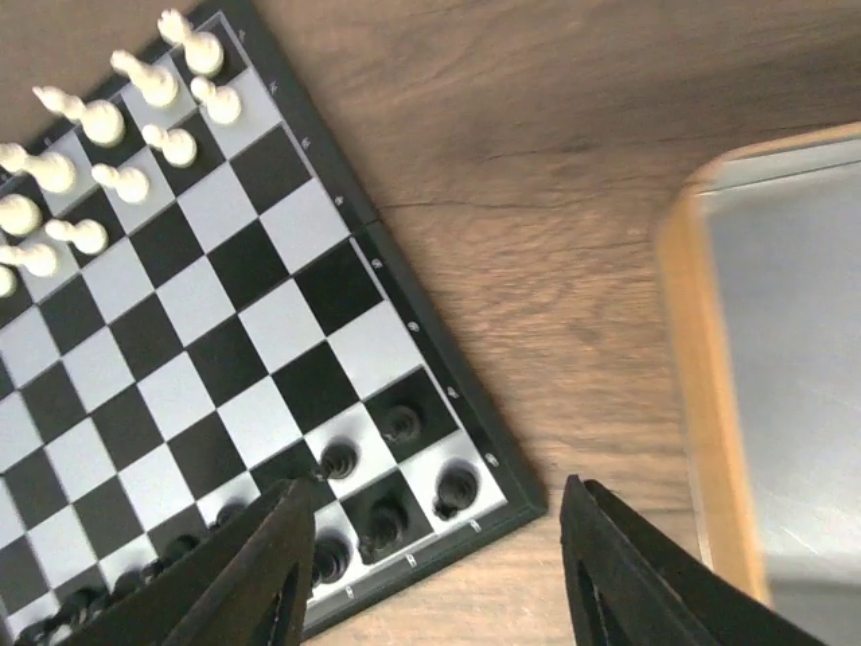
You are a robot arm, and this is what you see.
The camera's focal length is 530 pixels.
the small black pawn at (459, 485) width = 0.016 meters
the small black pawn at (459, 485) length estimate = 0.023 meters
camera range to the small black pawn at (459, 485) = 0.214 meters
sensor-to-board at (252, 329) distance = 0.238 meters
